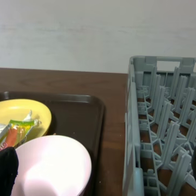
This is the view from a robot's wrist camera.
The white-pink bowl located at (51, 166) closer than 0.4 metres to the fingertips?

yes

